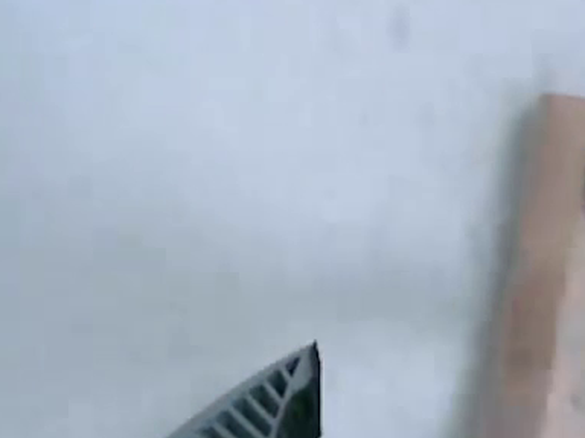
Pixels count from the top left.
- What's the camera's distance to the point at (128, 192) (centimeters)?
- 14.4 cm
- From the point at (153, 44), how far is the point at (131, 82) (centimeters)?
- 0.9 cm
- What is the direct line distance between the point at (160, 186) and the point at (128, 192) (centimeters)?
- 0.7 cm
